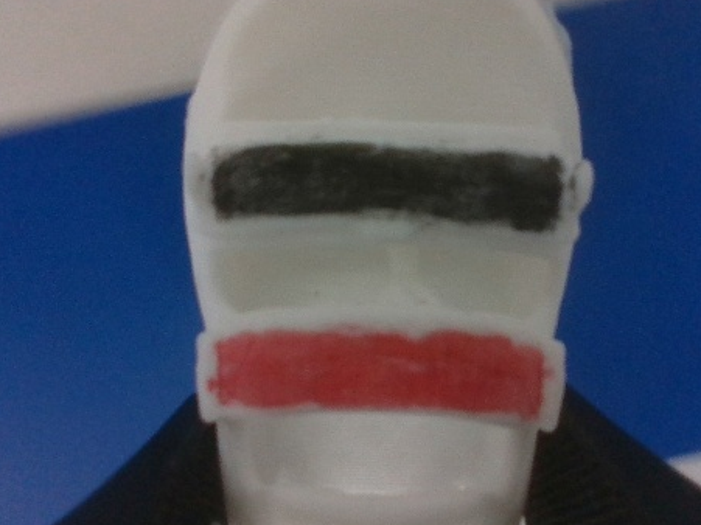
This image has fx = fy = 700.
what depth is the mat located at (34, 325) at
[meters] A rough figure will do.
Maybe 0.13 meters.
what depth is the spot at pixel (401, 317) at
[meters] A rough figure will do.
I'd say 0.09 meters.
What depth does the camera see the shoe located at (383, 278) at in meters? A rough figure will do.
Around 0.09 meters.
Checking: how far is the spot at pixel (683, 79) from my camera right now in meters? A rough figure will do.
Its depth is about 0.13 meters.
